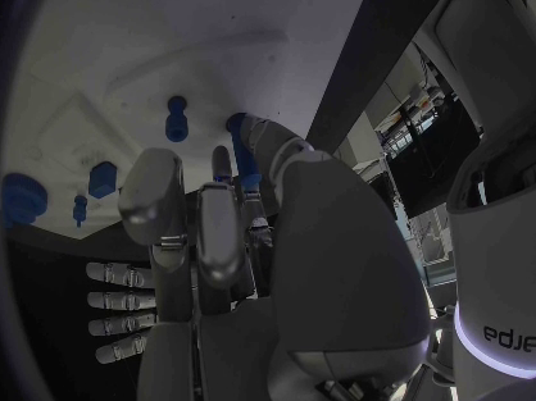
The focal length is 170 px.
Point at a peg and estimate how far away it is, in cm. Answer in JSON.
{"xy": [177, 118], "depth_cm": 8.2}
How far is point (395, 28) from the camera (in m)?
0.10
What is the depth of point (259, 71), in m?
0.10
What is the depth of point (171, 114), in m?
0.08
